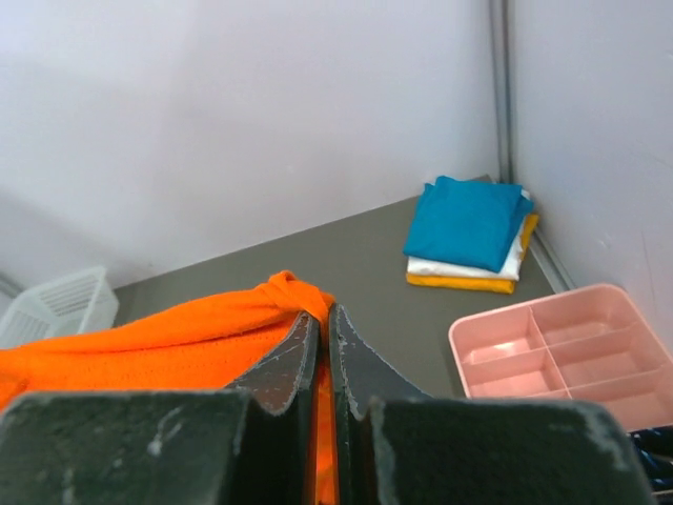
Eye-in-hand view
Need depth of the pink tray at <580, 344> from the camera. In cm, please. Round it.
Seen from the camera, the pink tray at <580, 344> lies at a depth of 56 cm.
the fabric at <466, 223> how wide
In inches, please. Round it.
The real-world width of the fabric at <466, 223> is close to 7 in.
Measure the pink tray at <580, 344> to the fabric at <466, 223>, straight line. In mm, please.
The distance of the pink tray at <580, 344> from the fabric at <466, 223> is about 257 mm.
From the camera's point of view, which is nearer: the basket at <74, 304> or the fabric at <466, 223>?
Of the basket at <74, 304> and the fabric at <466, 223>, nearest the camera position is the fabric.
